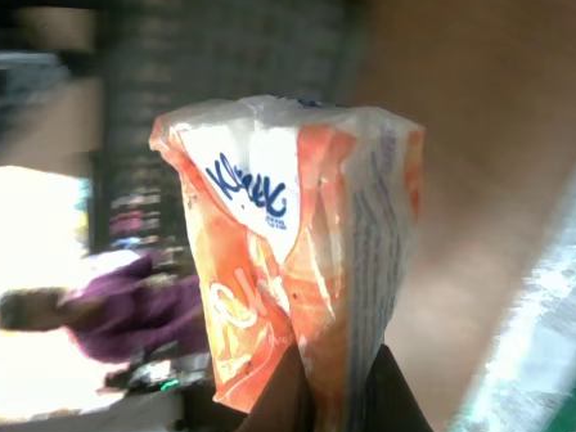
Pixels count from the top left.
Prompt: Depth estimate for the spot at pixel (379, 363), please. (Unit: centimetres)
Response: 8cm

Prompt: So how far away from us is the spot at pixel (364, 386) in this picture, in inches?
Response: 3in

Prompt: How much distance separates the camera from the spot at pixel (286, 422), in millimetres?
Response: 65mm

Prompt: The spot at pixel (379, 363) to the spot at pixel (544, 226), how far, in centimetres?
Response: 21cm

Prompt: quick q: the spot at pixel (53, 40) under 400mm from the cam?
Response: Yes

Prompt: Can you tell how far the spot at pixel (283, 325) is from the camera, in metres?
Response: 0.10m

